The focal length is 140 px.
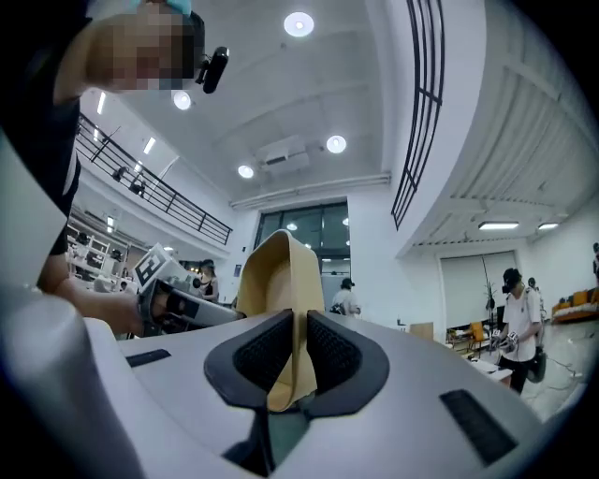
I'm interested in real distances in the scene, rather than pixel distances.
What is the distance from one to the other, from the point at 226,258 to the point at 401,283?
5.677 metres

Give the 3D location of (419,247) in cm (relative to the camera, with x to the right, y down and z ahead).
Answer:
(316.2, 15.9, 308.0)

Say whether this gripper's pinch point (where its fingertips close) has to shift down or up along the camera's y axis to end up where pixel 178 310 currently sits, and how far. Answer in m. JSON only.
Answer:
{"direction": "down", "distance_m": 0.037}

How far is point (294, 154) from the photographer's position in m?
3.885

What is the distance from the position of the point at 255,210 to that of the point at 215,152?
2.585 meters

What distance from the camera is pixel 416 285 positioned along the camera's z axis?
2.817 meters

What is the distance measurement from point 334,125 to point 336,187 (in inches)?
76.13

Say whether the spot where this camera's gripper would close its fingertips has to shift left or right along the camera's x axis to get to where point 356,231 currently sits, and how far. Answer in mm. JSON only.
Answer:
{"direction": "right", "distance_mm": 1648}

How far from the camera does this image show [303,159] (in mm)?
3972

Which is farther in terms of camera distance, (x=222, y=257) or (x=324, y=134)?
(x=222, y=257)

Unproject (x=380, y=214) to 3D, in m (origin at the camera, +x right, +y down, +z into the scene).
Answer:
(2.383, -0.791, 3.823)

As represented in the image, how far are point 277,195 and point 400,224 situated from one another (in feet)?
13.443

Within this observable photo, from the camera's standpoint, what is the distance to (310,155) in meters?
3.960

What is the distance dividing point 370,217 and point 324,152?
2380mm

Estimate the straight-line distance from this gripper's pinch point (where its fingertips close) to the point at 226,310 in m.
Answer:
0.109

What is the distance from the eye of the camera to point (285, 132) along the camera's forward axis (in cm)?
334.5

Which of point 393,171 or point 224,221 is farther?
point 224,221

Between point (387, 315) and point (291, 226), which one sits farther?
point (291, 226)

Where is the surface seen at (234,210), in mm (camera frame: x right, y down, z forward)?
(-2850, -1329, 5776)

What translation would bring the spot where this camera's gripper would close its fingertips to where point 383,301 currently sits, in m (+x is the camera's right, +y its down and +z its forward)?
(2.042, 1.421, 2.909)

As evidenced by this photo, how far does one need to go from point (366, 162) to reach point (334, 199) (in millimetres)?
1604

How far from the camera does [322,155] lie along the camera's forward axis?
3.913m

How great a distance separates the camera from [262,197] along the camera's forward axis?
16.902 feet

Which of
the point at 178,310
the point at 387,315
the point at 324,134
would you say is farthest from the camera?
the point at 324,134

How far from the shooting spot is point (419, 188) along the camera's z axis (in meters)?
1.665

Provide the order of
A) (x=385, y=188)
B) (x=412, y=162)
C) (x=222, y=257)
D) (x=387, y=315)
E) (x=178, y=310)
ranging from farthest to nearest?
(x=222, y=257)
(x=385, y=188)
(x=387, y=315)
(x=412, y=162)
(x=178, y=310)

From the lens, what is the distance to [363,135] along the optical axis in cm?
312.9
